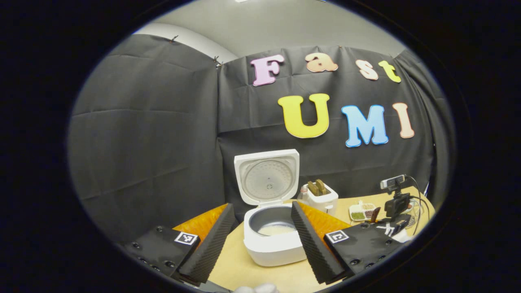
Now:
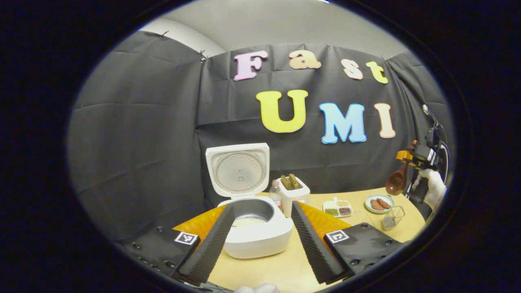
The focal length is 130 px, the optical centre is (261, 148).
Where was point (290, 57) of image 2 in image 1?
[306, 60]
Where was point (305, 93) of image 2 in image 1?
[326, 97]
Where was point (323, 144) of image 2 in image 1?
[347, 148]
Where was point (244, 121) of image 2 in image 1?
[267, 127]
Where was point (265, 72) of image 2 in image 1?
[284, 76]
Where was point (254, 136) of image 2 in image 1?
[278, 142]
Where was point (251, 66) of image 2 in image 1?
[269, 71]
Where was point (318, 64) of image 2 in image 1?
[335, 66]
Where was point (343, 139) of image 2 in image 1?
[366, 141]
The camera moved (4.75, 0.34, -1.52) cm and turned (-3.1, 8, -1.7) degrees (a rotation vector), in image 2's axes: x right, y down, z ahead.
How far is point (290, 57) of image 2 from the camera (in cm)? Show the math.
In image 1: (306, 60)
Lens distortion: too large to triangulate
Depth by eye: about 79.8 cm
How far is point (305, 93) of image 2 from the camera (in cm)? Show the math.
In image 1: (326, 97)
Lens distortion: too large to triangulate
Depth by eye: about 80.3 cm
